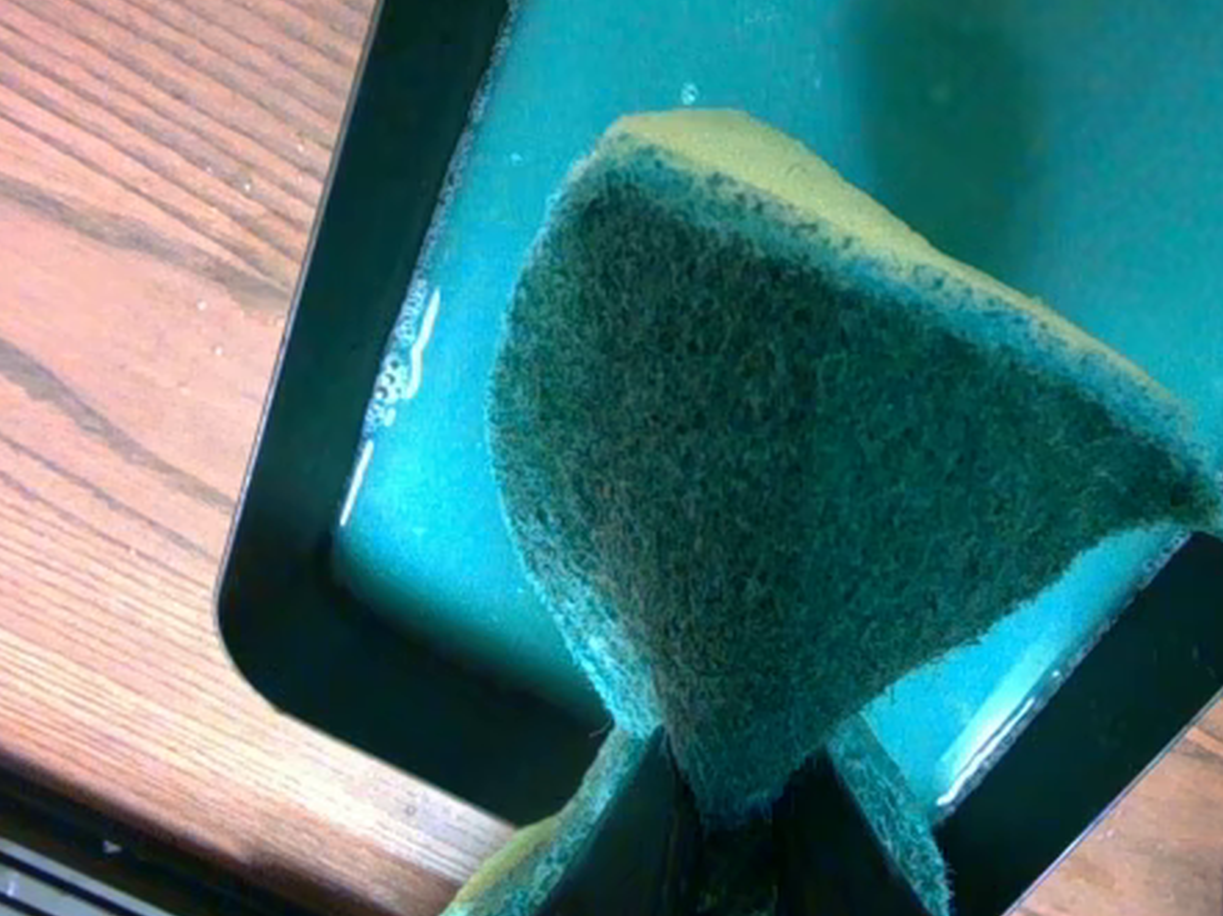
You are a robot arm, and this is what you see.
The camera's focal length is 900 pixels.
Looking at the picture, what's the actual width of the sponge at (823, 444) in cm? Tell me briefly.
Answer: About 5.1 centimetres.
